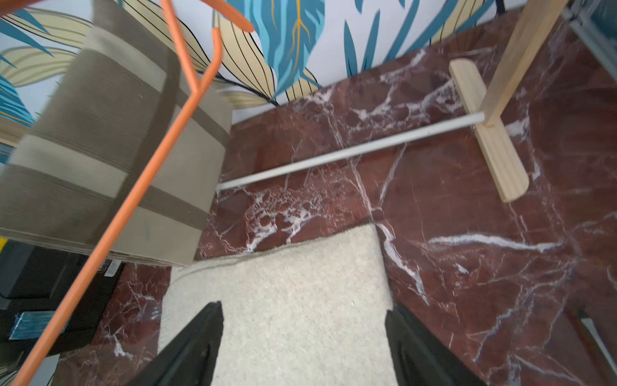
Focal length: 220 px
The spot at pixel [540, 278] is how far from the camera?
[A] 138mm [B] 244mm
[B]

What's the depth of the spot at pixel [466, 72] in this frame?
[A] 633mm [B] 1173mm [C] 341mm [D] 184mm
[C]

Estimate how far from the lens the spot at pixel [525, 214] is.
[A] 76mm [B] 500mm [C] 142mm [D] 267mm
[D]

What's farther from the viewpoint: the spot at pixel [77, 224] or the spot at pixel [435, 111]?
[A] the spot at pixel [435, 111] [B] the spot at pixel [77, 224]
[A]

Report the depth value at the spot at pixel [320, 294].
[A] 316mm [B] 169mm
[A]

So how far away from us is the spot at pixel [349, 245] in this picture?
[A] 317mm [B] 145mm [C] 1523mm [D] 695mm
[A]

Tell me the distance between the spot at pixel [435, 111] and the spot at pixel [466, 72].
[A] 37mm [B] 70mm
[B]

